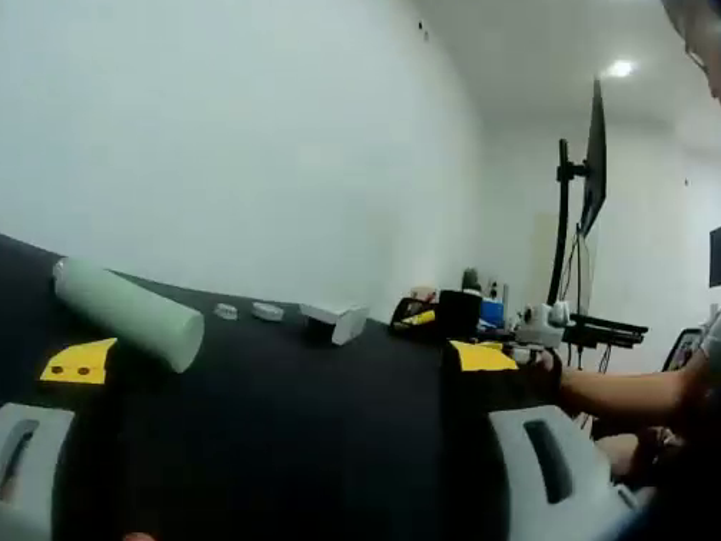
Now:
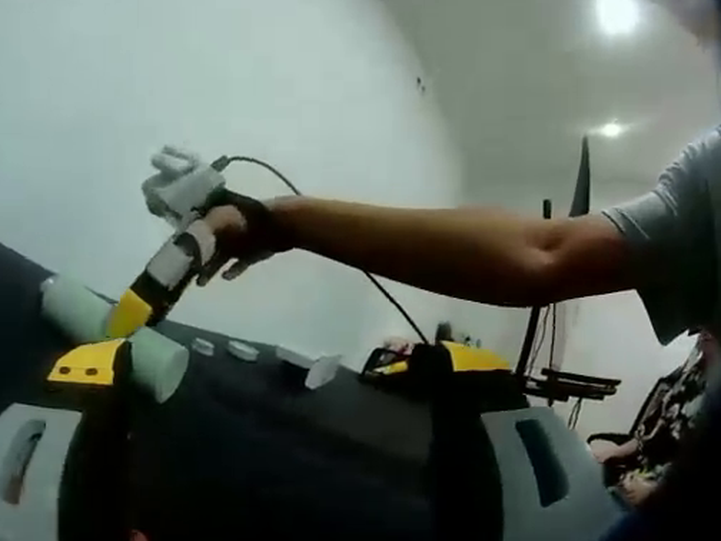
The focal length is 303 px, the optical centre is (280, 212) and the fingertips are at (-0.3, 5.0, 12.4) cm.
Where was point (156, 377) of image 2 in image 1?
[168, 348]
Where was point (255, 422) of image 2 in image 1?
[272, 398]
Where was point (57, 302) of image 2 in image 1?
[70, 285]
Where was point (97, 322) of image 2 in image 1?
[113, 299]
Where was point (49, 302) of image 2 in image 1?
[61, 286]
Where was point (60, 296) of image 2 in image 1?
[72, 279]
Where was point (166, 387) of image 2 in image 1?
[183, 357]
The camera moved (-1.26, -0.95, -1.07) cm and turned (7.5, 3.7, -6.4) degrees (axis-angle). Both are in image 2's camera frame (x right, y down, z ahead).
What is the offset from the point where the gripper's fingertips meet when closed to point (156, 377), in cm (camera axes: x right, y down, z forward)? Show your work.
Match in image 1: (168, 348)
Lens distortion: too large to triangulate
Depth ≈ 19.8 cm
Right of the camera ≈ -9.8 cm
Down from the camera ≈ 13.0 cm
From the fingertips = (right, down, depth) − fingertips = (-9.8, 13.0, 19.8) − (-0.3, 5.0, 12.4) = (-9.5, 8.0, 7.4) cm
Is that point where the fingertips would close? no
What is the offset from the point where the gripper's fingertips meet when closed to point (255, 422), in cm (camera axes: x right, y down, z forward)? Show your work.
Match in image 1: (272, 398)
Lens distortion: too large to triangulate
Depth ≈ 24.2 cm
Right of the camera ≈ -2.5 cm
Down from the camera ≈ 20.5 cm
From the fingertips = (right, down, depth) − fingertips = (-2.5, 20.5, 24.2) − (-0.3, 5.0, 12.4) = (-2.2, 15.5, 11.8) cm
Is that point where the fingertips would close? no
